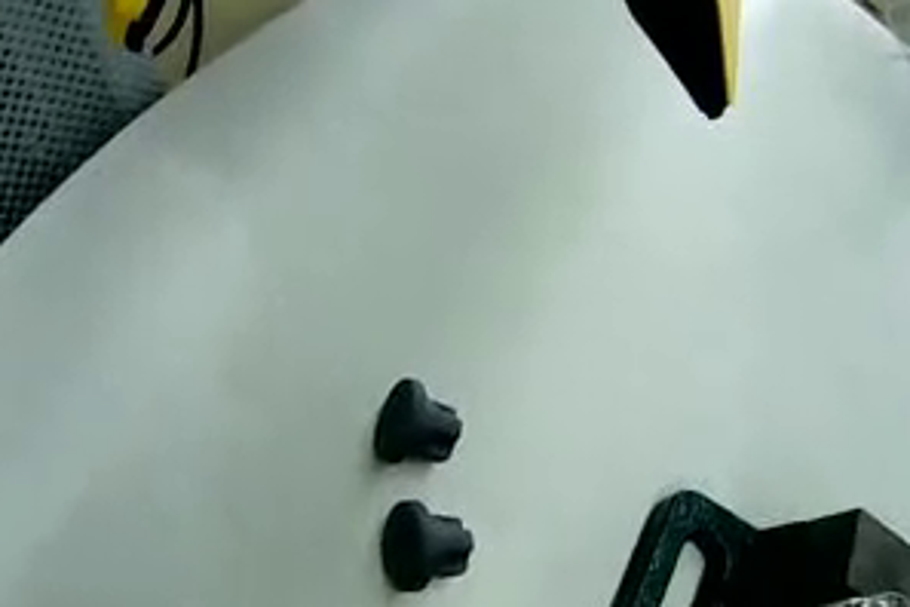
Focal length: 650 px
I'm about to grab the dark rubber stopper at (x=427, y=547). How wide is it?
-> 1.8 cm.
